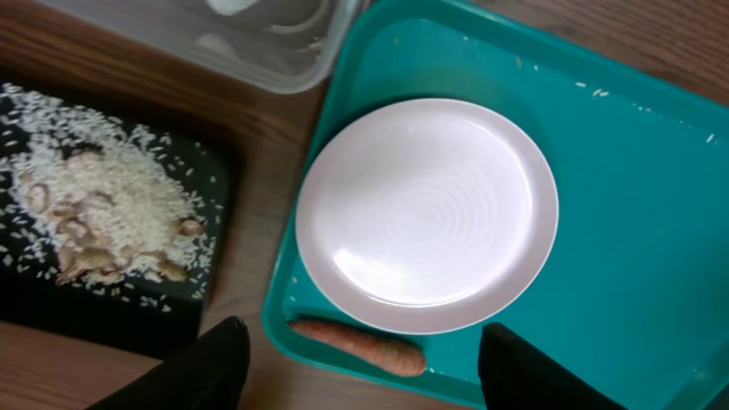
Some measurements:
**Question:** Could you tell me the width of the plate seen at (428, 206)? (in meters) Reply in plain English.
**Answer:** The real width of the plate seen at (428, 206) is roughly 0.184m.

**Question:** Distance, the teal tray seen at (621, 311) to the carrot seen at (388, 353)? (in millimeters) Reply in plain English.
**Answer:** The straight-line distance between the teal tray seen at (621, 311) and the carrot seen at (388, 353) is 204mm.

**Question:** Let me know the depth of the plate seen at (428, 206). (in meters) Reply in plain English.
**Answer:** The camera sees the plate seen at (428, 206) at a depth of 0.273m.

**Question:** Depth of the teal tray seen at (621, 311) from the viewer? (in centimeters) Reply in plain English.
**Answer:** The camera sees the teal tray seen at (621, 311) at a depth of 31.6cm.

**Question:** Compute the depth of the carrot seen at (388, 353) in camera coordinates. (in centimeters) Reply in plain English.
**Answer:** From the lens, the carrot seen at (388, 353) is about 31.2cm away.

